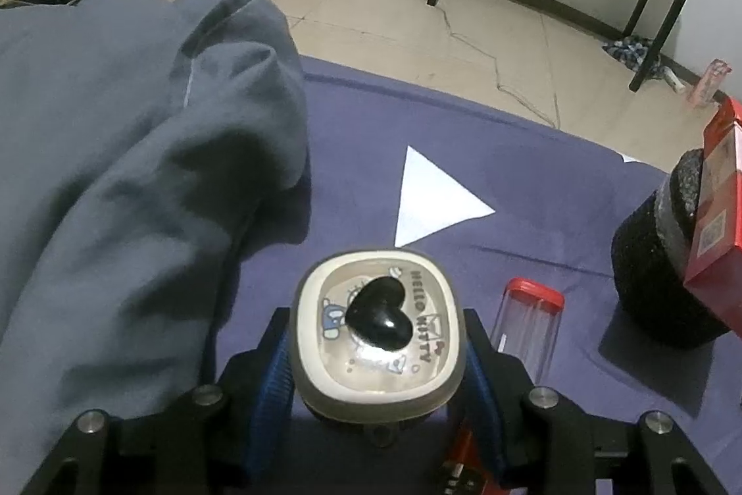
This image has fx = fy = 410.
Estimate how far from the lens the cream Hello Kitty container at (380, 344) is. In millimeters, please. Estimated at 92 millimeters.
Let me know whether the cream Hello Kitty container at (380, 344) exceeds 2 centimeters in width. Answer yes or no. Yes
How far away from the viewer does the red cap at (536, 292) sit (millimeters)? 128 millimeters.
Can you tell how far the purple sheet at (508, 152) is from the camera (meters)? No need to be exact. I'd say 0.17 meters.
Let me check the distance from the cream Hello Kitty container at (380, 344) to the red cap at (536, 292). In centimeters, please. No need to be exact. 7 centimeters
